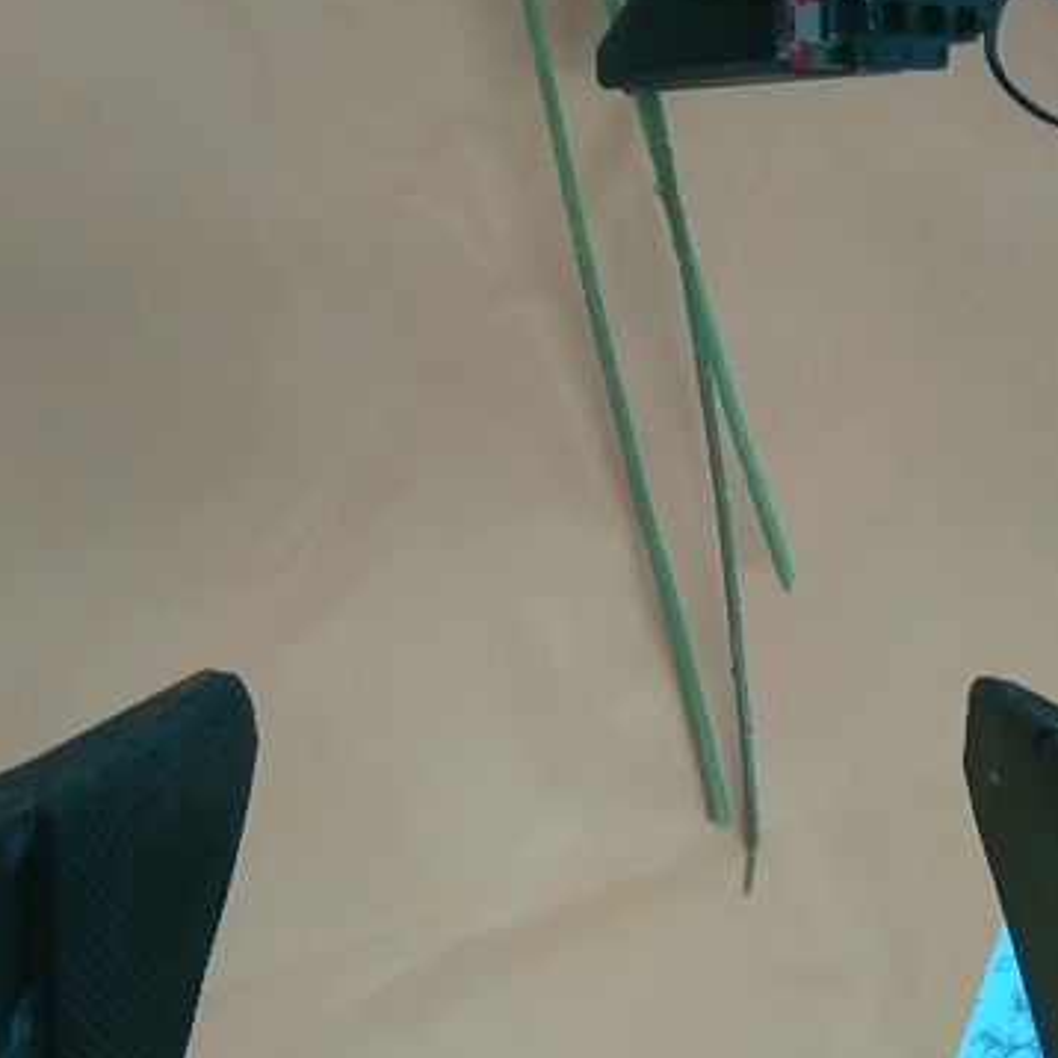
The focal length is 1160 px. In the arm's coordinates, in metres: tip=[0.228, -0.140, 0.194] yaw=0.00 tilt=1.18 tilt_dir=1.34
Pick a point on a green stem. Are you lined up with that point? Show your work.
Green stem: pixel (719, 799)
Spot straight below the gripper: (279, 775)
Offset right in the picture ≈ 0.138 m
Offset up in the picture ≈ -0.004 m
Picture right, in the arm's axes = (cos(yaw), sin(yaw)) = (cos(0.00), sin(0.00)) = (1.000, 0.000)
Picture up, in the arm's axes = (-sin(yaw), cos(yaw)) = (0.000, 1.000)
Move = offset right × picture right + offset up × picture up = 0.138 × (1.000, 0.000) + (-0.004) × (0.000, 1.000) = (0.138, -0.004) m
Target = tip + move = (0.228, -0.140) + (0.138, -0.004) = (0.366, -0.144) m
Length of the move = √(0.138² + (-0.004)²) = 0.138 m
Lined up (within 0.02 m)? 0.138 ≥ 0.02, so no
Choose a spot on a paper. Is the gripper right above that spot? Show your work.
Paper: pixel (128, 344)
Spot straight below the gripper: (279, 775)
Offset right in the picture ≈ -0.049 m
Offset up in the picture ≈ 0.110 m
Picture right, in the arm's axes = (cos(yaw), sin(yaw)) = (cos(0.00), sin(0.00)) = (1.000, 0.000)
Picture up, in the arm's axes = (-sin(yaw), cos(yaw)) = (0.000, 1.000)
Move = offset right × picture right + offset up × picture up = -0.049 × (1.000, 0.000) + 0.110 × (0.000, 1.000) = (-0.049, 0.110) m
Target = tip + move = (0.228, -0.140) + (-0.049, 0.110) = (0.179, -0.030) m
Length of the move = √((-0.049)² + 0.110²) = 0.120 m
Lined up (within 0.02 m)? 0.120 ≥ 0.02, so no
